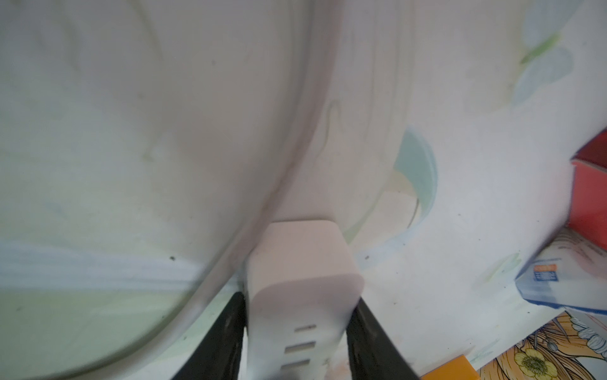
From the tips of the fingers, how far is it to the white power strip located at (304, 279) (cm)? 3.7 cm
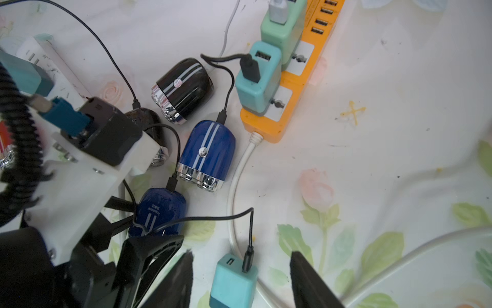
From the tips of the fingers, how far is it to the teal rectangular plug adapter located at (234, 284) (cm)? 9.3 cm
